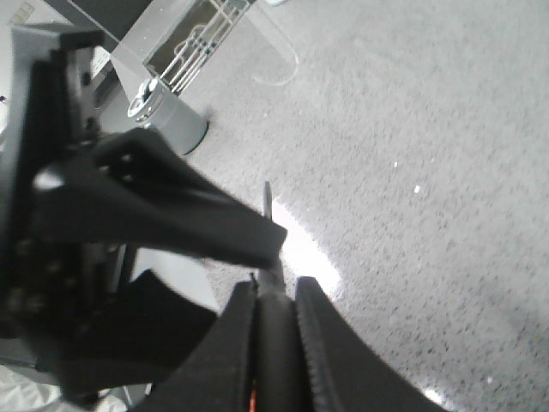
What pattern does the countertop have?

The countertop has a speckled pattern with light flecks.

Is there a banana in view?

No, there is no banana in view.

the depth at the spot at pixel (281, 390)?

approx. 89mm

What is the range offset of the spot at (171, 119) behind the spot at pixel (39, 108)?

approx. 663mm

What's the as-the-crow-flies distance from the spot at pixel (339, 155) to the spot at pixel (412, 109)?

approx. 101mm

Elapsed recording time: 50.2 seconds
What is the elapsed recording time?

50.2 seconds

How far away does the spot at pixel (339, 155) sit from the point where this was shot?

approx. 528mm

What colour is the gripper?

The gripper is black.

